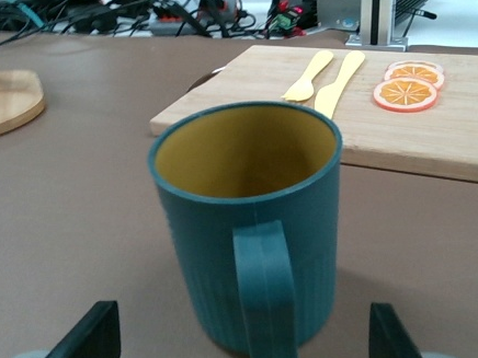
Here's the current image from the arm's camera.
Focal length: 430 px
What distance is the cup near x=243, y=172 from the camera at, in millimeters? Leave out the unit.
231

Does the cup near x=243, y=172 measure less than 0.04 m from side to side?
no

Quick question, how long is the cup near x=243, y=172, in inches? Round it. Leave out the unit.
5

